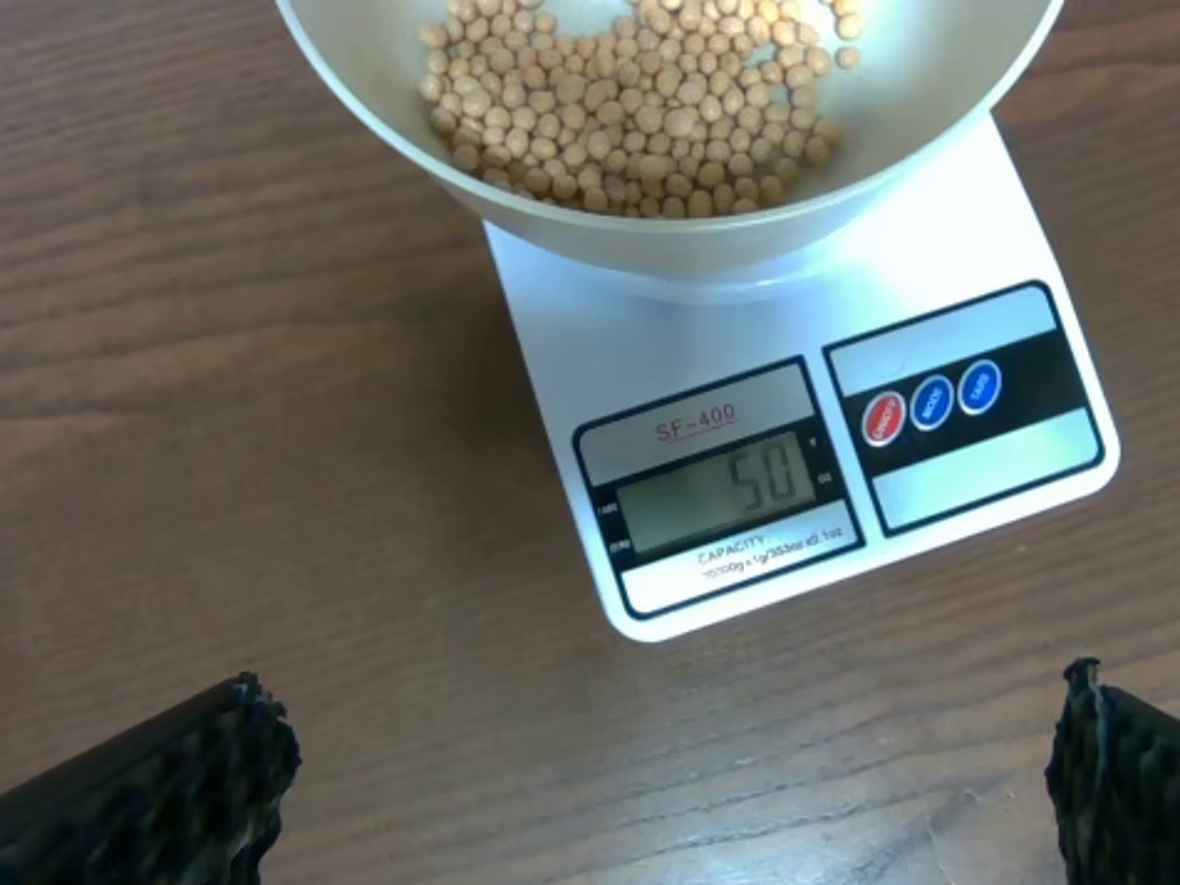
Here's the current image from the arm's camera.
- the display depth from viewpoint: 22.0 cm
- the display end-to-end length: 5.1 cm
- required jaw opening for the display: 2.0 cm
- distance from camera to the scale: 22.2 cm
